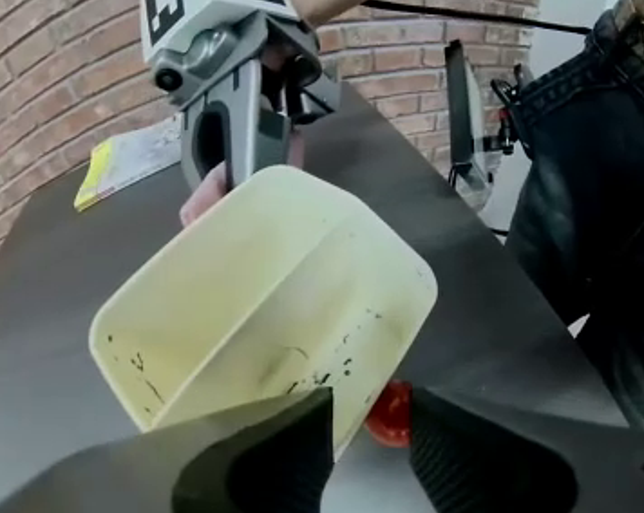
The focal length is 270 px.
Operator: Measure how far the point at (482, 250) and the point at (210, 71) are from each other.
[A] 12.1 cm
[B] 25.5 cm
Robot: B
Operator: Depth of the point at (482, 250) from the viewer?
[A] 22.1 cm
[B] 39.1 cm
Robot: A
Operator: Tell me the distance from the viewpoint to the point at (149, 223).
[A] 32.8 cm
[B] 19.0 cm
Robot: A
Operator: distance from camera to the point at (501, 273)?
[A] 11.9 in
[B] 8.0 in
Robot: B
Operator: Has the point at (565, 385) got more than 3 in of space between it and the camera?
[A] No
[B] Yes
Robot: B
